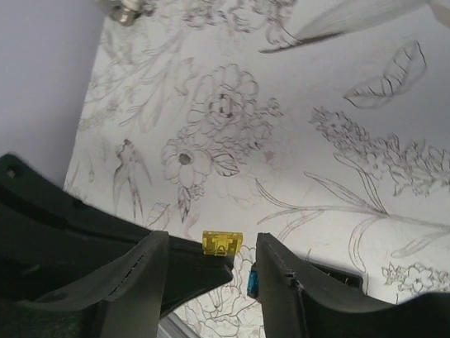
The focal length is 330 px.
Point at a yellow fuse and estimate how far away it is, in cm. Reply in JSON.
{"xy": [218, 243], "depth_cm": 15.8}
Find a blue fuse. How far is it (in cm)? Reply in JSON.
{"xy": [253, 288], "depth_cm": 30.0}
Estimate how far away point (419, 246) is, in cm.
24.4
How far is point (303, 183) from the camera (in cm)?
31.1
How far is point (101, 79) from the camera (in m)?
0.594
